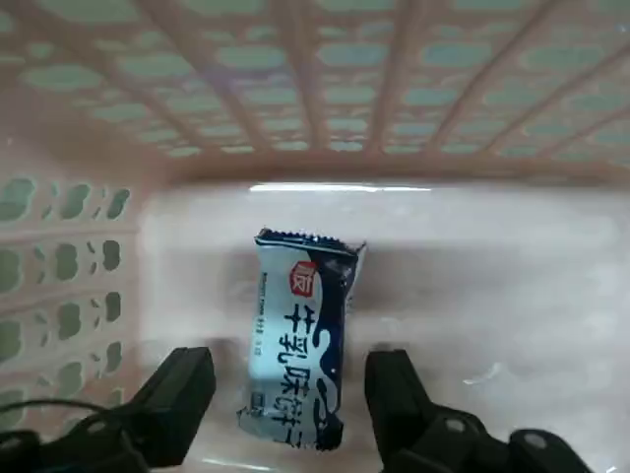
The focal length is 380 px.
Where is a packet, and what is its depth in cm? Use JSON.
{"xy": [301, 334], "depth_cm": 15.8}
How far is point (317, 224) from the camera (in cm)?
17.5
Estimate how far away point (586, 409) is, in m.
0.17
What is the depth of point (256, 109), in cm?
11.2
